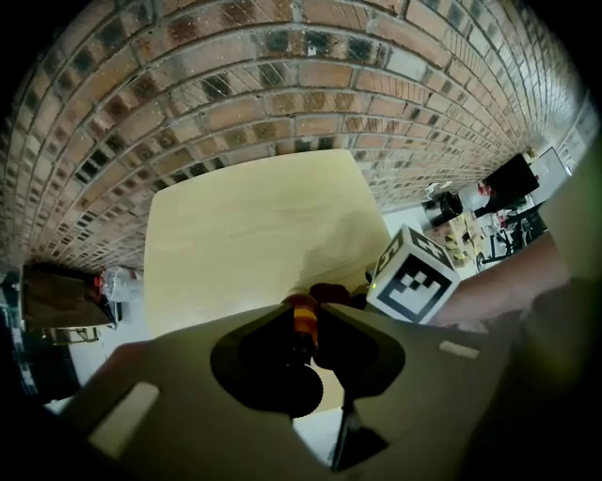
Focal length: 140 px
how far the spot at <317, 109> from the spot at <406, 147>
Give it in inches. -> It comes to 15.8 inches.
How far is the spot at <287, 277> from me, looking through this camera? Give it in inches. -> Around 10.3 inches.
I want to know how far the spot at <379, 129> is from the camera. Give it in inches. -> It's 12.9 inches away.
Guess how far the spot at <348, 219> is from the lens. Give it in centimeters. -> Close to 30.3 centimeters.
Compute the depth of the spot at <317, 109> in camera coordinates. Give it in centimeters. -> Roughly 25.3 centimeters.
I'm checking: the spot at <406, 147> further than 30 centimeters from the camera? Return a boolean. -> true
